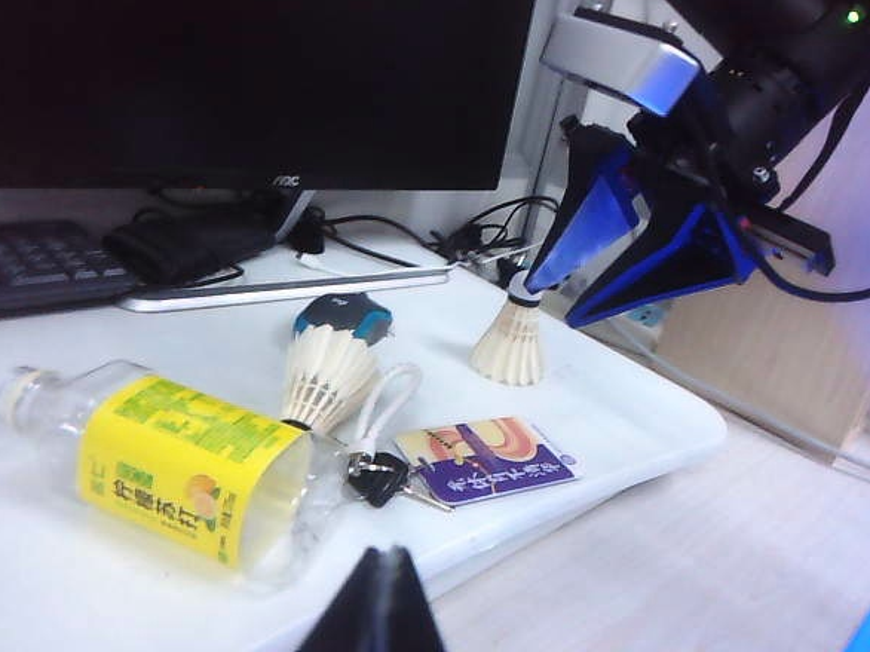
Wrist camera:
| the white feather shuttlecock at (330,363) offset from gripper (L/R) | left by 7 centimetres |
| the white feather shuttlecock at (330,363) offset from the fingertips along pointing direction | 26 centimetres |
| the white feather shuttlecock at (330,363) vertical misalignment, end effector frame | down by 14 centimetres |
